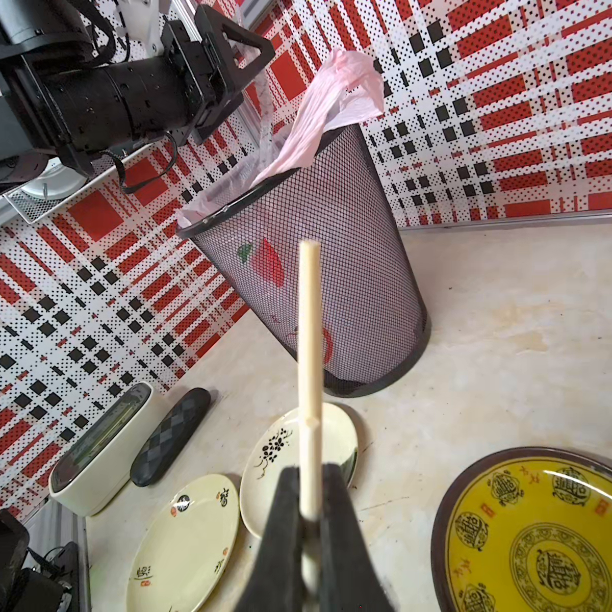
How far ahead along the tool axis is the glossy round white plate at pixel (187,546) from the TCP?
Measured along the approach axis, the fingertips are short of the glossy round white plate at pixel (187,546) by 17.3 cm.
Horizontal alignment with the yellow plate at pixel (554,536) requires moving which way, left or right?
With the gripper as reference, the yellow plate at pixel (554,536) sits to the right.
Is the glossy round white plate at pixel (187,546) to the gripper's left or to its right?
With respect to the fingers, the glossy round white plate at pixel (187,546) is located on the left.
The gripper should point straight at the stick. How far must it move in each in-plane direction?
Depth aside, aligning with the stick needs a move of 0.0 cm to the left and 6.1 cm up.
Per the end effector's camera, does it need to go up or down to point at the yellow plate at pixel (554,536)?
To point right at the yellow plate at pixel (554,536), the image-frame shift for the gripper is down.
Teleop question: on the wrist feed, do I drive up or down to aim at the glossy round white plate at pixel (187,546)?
As shown by the wrist cam, the gripper reaches the glossy round white plate at pixel (187,546) in aim by moving down.
